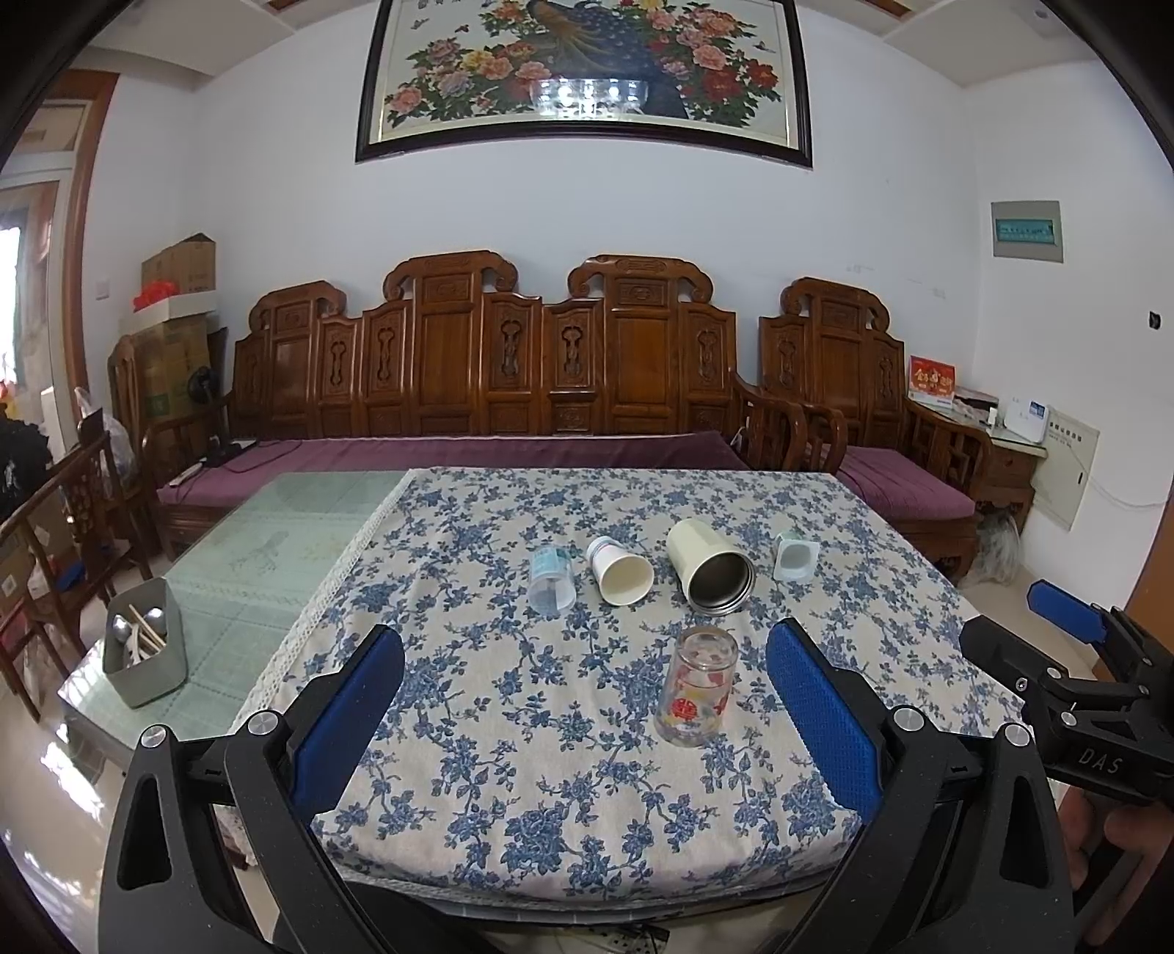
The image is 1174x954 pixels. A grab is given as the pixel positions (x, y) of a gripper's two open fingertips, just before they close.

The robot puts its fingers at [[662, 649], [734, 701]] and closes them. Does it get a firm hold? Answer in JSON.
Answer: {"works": true}

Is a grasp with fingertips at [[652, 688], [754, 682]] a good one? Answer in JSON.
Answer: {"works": false, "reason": "slips"}

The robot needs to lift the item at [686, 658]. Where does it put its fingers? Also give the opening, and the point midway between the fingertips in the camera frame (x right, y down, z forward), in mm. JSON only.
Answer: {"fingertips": [[658, 663], [744, 682]], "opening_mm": 77, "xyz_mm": [98, 149, 357]}

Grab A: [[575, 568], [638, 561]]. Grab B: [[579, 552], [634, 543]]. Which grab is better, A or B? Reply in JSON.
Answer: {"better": "A", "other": "slips"}

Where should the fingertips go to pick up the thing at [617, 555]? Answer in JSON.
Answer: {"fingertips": [[592, 580], [656, 572]]}

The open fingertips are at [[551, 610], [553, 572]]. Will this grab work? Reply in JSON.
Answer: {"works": false, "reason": "finger_hits_object"}

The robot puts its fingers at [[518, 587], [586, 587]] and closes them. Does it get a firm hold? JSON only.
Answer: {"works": true}

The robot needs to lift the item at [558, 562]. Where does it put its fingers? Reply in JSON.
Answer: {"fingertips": [[522, 580], [581, 580]]}

